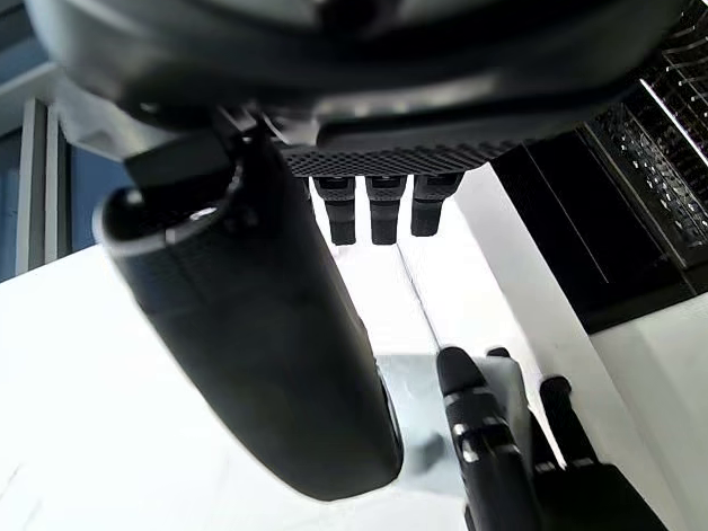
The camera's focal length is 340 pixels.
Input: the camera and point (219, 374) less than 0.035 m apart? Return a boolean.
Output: False
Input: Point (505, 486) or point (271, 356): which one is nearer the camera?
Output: Point (271, 356)
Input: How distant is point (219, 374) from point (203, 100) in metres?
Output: 0.04 m
